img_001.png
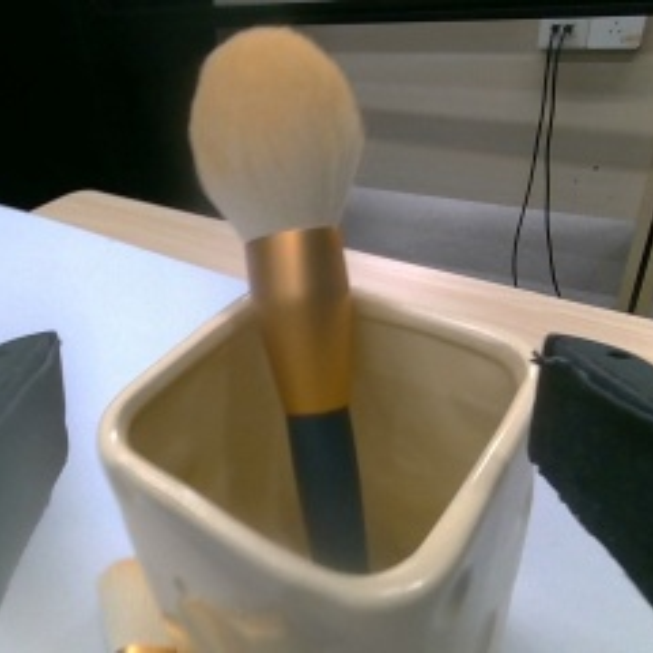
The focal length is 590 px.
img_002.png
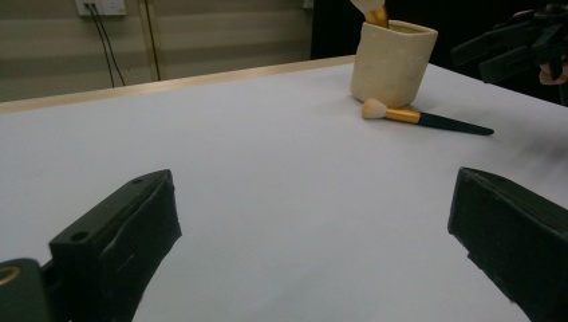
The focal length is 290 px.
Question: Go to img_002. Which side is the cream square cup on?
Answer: right

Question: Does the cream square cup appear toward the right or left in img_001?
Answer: left

